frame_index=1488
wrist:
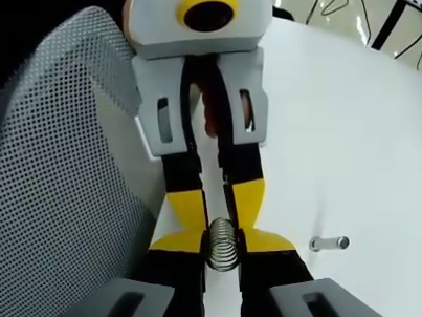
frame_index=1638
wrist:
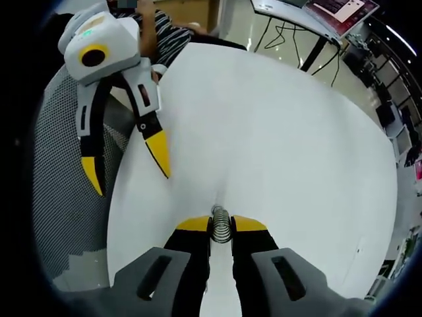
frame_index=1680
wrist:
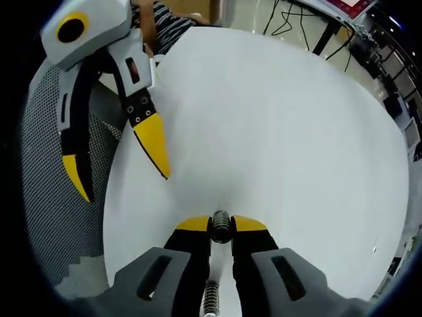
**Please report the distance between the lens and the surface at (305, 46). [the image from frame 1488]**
The camera sees the surface at (305, 46) at a depth of 32.5 centimeters.

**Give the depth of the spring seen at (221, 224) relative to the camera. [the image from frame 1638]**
The spring seen at (221, 224) lies at roughly 10.5 centimeters from the camera.

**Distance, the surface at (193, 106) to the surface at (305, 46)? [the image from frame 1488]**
In the real scene, the surface at (193, 106) and the surface at (305, 46) are separated by 23.1 centimeters, point to point.

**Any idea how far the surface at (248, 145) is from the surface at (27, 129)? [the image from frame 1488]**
The distance of the surface at (248, 145) from the surface at (27, 129) is about 15.8 centimeters.

